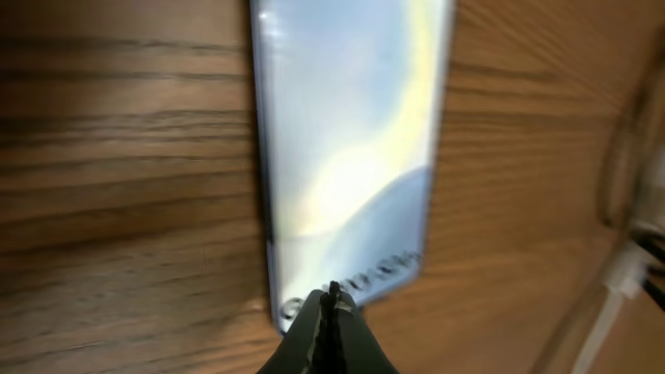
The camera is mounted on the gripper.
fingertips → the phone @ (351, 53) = 3 inches
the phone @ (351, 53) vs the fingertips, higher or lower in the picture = higher
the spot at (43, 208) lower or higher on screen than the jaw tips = higher
